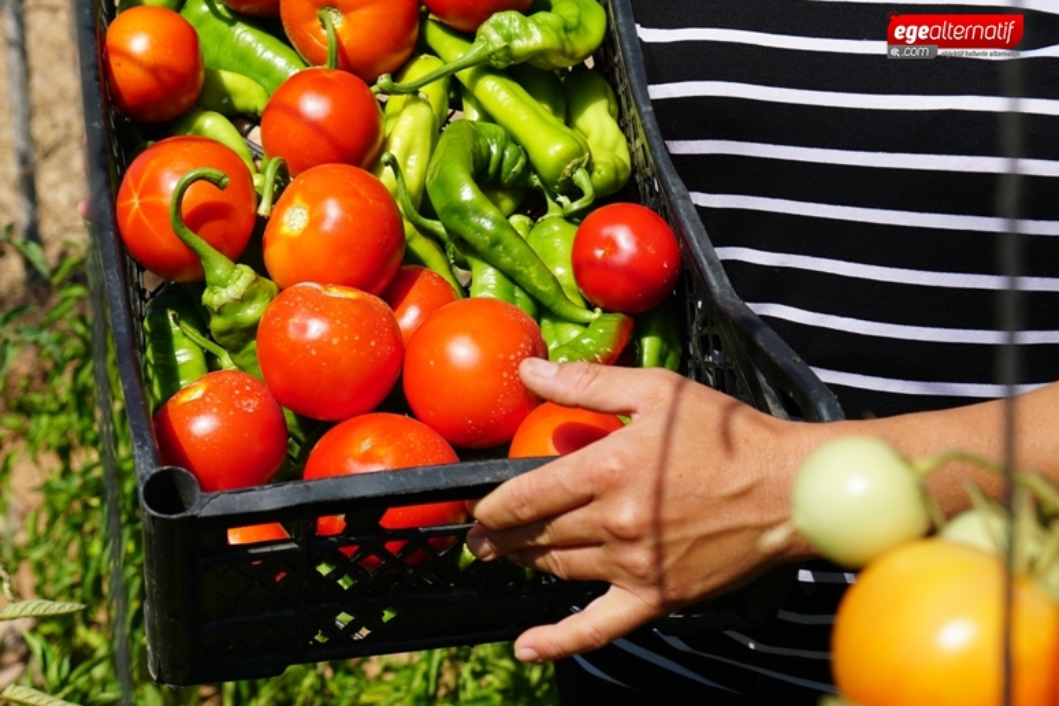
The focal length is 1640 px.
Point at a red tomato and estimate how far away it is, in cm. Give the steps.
Position in the image: (385, 456)
Opposite edges: (338, 424), (452, 541)
Size in the image = √((452 − 338)² + (541 − 424)²) = 163 px
True size ≈ 7.9 cm
Distance = focal length × true size / size in the image = 1640 × 7.9 / 163 = 79.5 cm
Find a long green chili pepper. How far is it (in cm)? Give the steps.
Position in the image: (225, 282)
Opposite edges: (189, 173), (257, 375)
Size in the image = √((257 − 189)² + (375 − 173)²) = 213 px
True size ≈ 11.1 cm
Distance = focal length × true size / size in the image = 1640 × 11.1 / 213 = 85.5 cm
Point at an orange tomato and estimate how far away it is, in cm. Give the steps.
Position in the image: (560, 430)
Opposite edges: (512, 441), (619, 419)
Size in the image = √((619 − 512)² + (441 − 419)²) = 109 px
True size ≈ 5.2 cm
Distance = focal length × true size / size in the image = 1640 × 5.2 / 109 = 78.2 cm
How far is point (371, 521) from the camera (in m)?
0.717
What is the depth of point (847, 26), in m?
0.866
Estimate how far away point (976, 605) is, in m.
0.430
